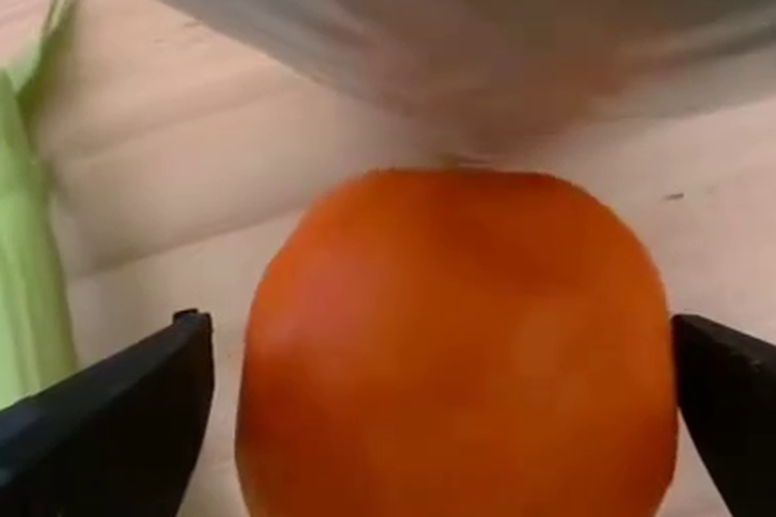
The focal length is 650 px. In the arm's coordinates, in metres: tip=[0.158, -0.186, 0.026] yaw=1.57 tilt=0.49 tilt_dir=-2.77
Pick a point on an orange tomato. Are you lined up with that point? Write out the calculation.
Orange tomato: at (454, 371)
Where the gripper would land: (449, 337)
Error right in the image ≈ 0.003 m
Error up in the image ≈ -0.003 m
Image right, in the arm's axes = (cos(yaw), sin(yaw)) = (cos(1.57), sin(1.57)) = (0.001, 1.000)
Image up, in the arm's axes = (-sin(yaw), cos(yaw)) = (-1.000, 0.001)
Move = error right · image right + error up · image up = 0.003 · (0.001, 1.000) + (-0.003) · (-1.000, 0.001) = (0.003, 0.003) m
Target = tip + move = (0.158, -0.186) + (0.003, 0.003) = (0.161, -0.183) m
Length of the move = √(0.003² + 0.003²) = 0.004 m
Lined up (within 0.02 m)? 0.004 < 0.02, so yes
